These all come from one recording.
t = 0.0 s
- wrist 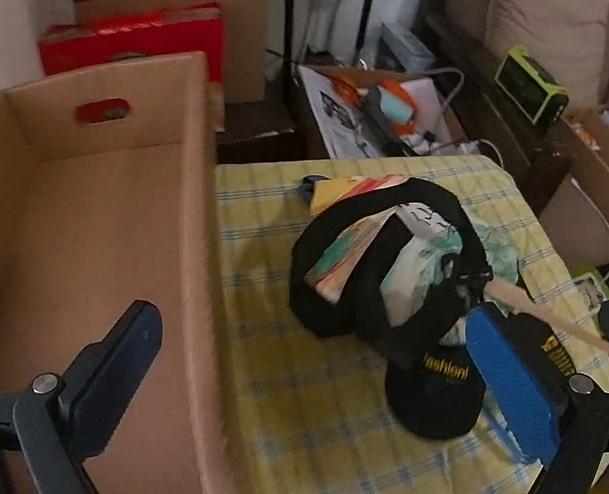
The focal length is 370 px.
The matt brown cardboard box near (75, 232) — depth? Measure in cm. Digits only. 31.1
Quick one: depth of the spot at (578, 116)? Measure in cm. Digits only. 82.4
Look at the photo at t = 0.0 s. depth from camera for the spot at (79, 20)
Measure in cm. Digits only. 47.3
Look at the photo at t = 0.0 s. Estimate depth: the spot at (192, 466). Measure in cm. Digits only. 21.8
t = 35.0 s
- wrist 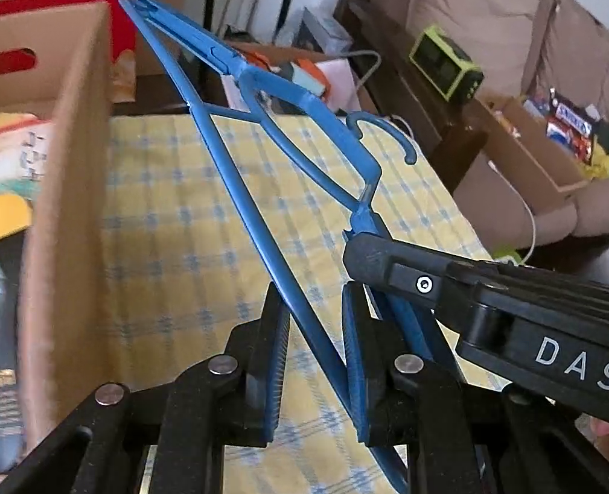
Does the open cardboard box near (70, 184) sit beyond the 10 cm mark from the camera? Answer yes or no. Yes.
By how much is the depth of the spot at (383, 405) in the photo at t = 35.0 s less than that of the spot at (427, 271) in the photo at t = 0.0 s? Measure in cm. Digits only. 21.0
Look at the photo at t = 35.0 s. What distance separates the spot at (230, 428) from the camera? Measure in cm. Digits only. 7.2
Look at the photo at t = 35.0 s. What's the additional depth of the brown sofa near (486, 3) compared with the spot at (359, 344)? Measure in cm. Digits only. 69.6
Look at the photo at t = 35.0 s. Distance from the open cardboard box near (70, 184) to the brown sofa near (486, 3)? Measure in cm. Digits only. 109.6
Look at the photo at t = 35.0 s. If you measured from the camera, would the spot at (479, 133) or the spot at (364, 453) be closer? spot at (364, 453)
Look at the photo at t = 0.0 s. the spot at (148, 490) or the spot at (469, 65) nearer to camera spot at (148, 490)
